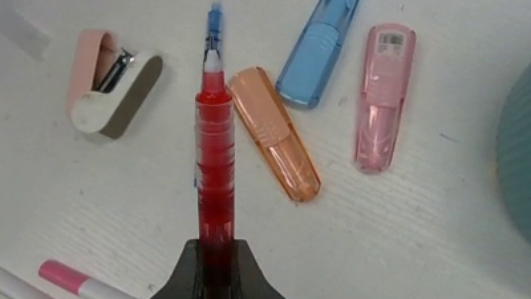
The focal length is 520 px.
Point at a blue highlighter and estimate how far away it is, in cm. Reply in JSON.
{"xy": [311, 63], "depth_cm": 30.3}
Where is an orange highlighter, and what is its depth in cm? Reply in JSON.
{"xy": [260, 108], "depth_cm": 30.5}
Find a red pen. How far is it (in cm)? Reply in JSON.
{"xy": [217, 201], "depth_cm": 13.2}
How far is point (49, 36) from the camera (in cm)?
35.2
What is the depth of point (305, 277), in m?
0.30
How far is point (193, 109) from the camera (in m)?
0.33
